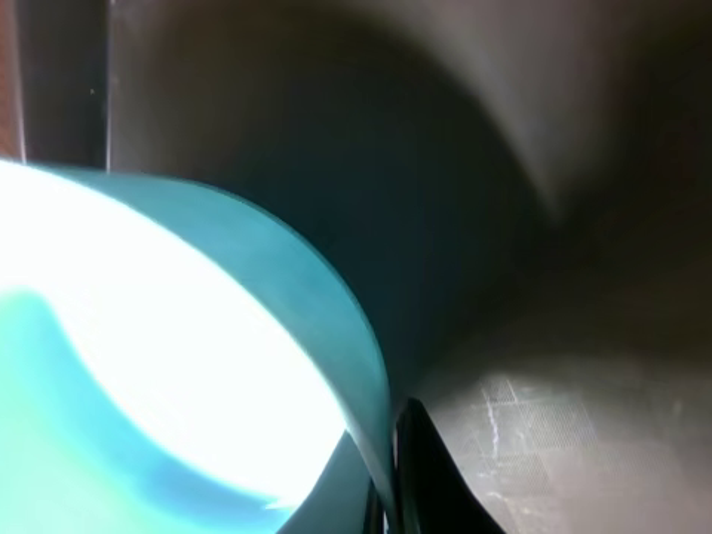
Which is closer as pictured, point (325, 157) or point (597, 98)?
point (597, 98)

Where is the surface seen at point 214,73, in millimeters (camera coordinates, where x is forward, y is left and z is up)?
(103, 30, 41)

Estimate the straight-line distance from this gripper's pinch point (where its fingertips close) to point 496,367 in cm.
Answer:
2.8

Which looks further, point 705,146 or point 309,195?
point 309,195

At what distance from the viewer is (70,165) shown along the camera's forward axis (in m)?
0.13

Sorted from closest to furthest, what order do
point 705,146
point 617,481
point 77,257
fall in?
point 705,146 → point 617,481 → point 77,257

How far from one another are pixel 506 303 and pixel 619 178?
0.03 metres

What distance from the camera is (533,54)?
0.245 ft

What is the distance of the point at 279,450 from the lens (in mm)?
124

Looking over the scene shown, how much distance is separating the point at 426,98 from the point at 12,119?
124mm

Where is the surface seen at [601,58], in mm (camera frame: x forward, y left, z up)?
(71, -37, 32)

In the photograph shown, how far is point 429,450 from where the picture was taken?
0.07m

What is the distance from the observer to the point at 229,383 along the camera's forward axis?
0.12 metres

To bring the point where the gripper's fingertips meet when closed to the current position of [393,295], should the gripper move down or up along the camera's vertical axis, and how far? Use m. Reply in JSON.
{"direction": "up", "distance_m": 0.028}

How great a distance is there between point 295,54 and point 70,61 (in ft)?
0.21

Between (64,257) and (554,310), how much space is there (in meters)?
0.11

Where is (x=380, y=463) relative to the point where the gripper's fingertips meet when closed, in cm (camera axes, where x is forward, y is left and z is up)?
(-2.1, 0.1, 0.4)

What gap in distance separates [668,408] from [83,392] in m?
0.14

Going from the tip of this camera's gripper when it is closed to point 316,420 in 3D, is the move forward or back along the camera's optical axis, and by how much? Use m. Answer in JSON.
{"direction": "forward", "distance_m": 0.021}

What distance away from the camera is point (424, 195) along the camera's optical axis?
0.09 metres

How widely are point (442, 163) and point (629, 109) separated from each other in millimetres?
31

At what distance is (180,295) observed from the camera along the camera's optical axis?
0.382 ft

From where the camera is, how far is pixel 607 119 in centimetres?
7.3

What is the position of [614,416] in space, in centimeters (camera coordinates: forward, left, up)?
(8.9, -4.9, -2.8)

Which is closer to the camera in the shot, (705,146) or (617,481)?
(705,146)

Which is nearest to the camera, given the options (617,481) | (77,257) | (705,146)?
(705,146)

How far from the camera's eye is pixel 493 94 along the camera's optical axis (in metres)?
0.08
